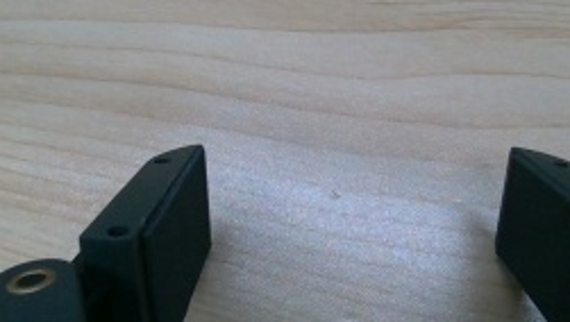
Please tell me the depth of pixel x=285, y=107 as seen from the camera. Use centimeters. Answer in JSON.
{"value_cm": 12.1}
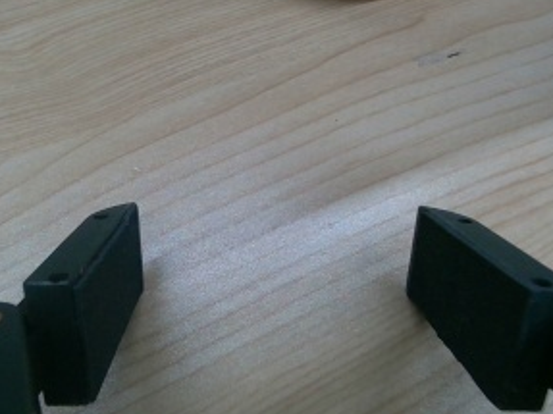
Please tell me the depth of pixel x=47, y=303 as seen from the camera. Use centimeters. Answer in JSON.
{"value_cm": 6.1}
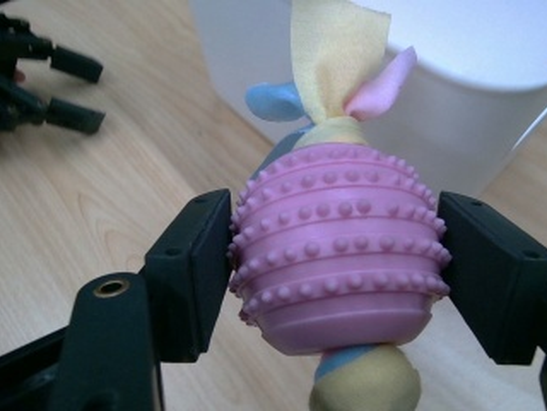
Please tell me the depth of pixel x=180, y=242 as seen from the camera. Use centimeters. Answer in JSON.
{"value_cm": 7.6}
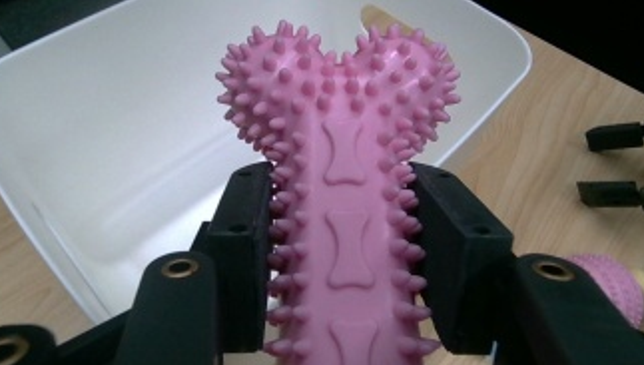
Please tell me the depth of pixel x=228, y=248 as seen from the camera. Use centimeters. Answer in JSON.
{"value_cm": 6.9}
